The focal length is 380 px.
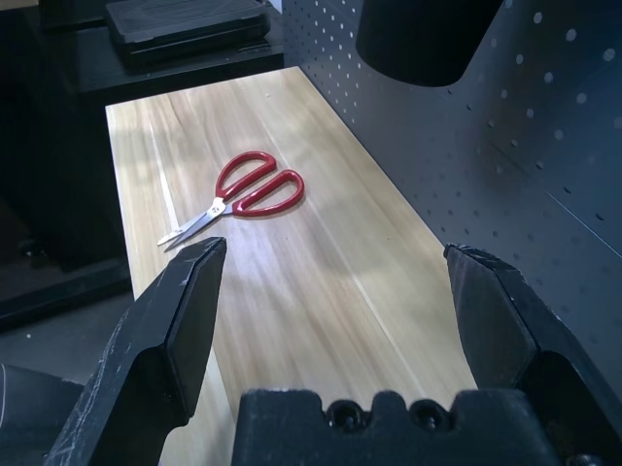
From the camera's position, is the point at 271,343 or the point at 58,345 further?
the point at 58,345

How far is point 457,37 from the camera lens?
0.185 metres

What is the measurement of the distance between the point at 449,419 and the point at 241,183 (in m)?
0.396

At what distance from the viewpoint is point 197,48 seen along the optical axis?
0.840 metres

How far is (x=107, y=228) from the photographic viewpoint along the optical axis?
3.326ft

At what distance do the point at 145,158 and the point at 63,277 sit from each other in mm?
812

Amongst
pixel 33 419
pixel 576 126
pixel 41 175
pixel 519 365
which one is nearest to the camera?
pixel 519 365

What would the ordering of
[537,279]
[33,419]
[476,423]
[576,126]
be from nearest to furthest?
[476,423]
[576,126]
[537,279]
[33,419]

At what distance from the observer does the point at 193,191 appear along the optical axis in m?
0.429

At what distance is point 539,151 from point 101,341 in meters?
1.036

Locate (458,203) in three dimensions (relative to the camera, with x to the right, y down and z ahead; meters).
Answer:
(0.138, -0.027, 0.348)

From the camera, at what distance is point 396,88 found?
0.382m

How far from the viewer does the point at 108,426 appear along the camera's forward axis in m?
0.064

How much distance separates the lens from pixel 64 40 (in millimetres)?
907

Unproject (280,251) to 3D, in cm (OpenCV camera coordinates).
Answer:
(-2.5, 1.8, 38.1)

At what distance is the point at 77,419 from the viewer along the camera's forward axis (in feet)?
0.212

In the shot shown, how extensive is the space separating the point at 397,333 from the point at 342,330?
4.7 centimetres

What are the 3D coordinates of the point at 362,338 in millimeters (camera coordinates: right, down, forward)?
(47, 87, 321)

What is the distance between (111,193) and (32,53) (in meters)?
0.373

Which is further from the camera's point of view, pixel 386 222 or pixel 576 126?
pixel 386 222

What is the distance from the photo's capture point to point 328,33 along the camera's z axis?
0.485 metres

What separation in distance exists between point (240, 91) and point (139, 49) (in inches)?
14.60

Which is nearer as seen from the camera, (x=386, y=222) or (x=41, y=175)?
(x=386, y=222)
